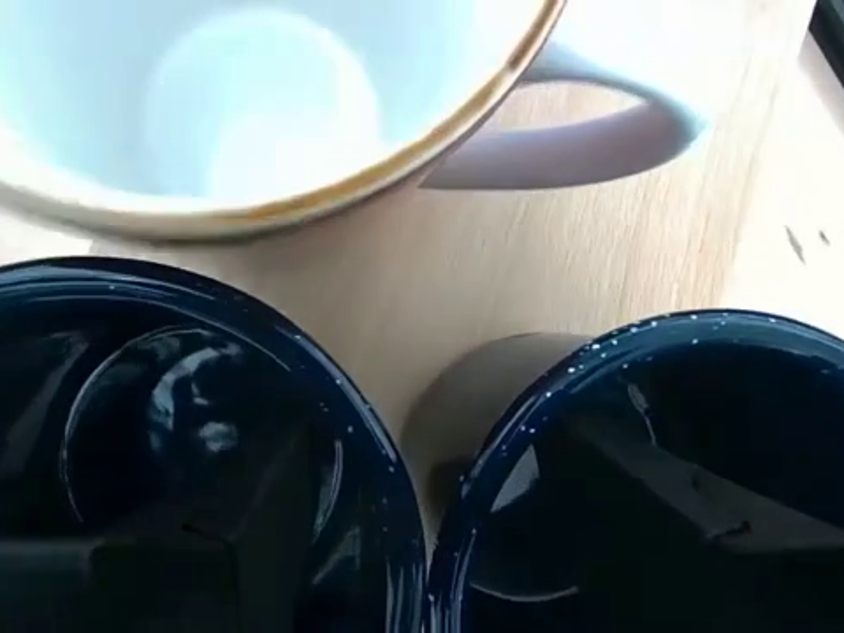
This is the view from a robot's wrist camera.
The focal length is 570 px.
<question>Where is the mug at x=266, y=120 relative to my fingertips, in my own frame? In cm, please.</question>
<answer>4.5 cm left; 5.2 cm up; 8.0 cm forward.</answer>
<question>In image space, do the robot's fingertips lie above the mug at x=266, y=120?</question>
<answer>No.</answer>
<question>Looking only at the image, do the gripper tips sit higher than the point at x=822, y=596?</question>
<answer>Yes.</answer>
